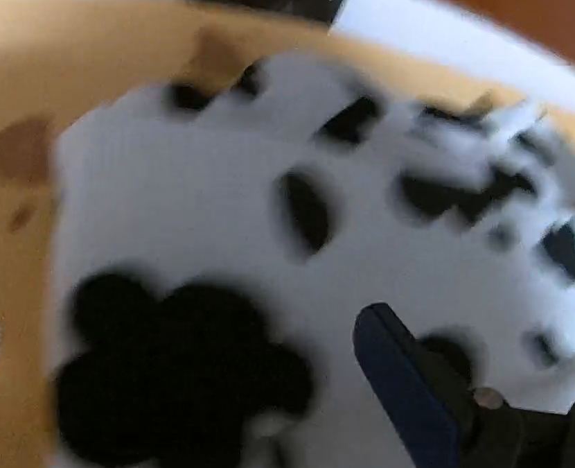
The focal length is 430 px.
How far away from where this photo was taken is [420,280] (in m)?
0.168

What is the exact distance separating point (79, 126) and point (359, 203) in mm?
116

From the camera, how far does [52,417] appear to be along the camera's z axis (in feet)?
0.336

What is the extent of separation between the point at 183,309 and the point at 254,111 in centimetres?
9.8

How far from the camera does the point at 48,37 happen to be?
204mm

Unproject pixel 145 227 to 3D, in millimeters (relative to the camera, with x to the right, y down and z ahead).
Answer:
(-46, -2, 134)

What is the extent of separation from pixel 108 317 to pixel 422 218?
133 millimetres

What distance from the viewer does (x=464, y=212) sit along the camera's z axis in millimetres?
194

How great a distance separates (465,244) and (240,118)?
119mm

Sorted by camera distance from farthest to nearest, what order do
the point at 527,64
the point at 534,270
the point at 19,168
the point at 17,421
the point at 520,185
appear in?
the point at 527,64
the point at 520,185
the point at 534,270
the point at 19,168
the point at 17,421

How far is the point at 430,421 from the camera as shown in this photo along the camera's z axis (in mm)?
78

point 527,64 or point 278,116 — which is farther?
point 527,64

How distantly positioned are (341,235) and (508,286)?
97mm

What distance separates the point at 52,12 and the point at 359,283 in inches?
9.61

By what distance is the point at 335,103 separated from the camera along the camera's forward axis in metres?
0.218

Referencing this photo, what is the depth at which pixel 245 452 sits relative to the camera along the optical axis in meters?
0.113

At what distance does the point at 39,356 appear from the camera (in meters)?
0.128

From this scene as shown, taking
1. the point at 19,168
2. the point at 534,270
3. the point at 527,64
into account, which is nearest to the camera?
the point at 19,168

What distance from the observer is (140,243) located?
0.434 feet

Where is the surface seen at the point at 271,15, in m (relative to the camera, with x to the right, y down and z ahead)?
(-0.005, -0.156, 0.280)

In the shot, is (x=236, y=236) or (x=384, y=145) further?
(x=384, y=145)

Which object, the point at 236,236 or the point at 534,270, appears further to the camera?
the point at 534,270

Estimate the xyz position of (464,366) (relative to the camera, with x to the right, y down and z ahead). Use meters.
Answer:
(0.075, 0.054, 0.159)
